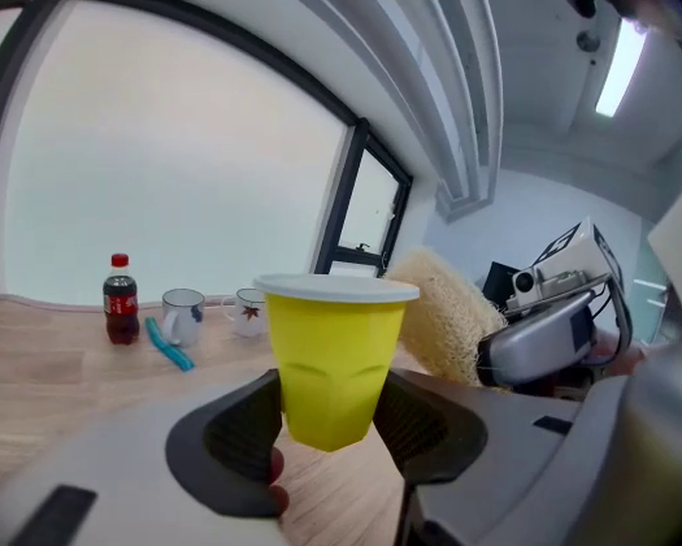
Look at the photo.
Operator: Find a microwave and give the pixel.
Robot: There isn't a microwave in this view.
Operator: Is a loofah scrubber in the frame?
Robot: yes
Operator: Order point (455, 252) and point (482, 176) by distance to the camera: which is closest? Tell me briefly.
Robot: Point (482, 176), I think.
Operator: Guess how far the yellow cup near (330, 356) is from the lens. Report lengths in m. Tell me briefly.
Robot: About 0.06 m.
